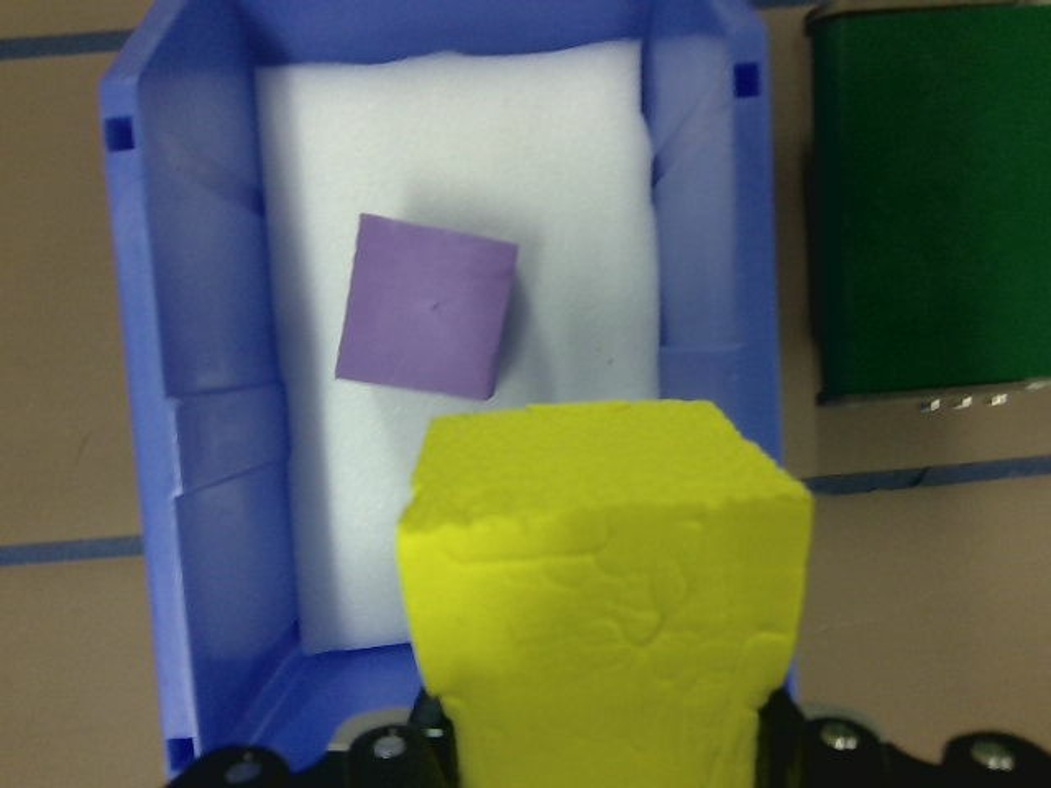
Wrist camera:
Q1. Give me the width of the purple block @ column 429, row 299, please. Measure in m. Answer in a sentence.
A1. The width of the purple block @ column 429, row 299 is 0.056 metres.

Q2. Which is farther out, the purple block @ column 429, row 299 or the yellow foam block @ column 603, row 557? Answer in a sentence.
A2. Of the purple block @ column 429, row 299 and the yellow foam block @ column 603, row 557, the more remote from the camera is the purple block.

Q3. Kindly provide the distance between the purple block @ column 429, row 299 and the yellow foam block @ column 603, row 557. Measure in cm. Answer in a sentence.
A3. The distance of the purple block @ column 429, row 299 from the yellow foam block @ column 603, row 557 is about 18.4 centimetres.

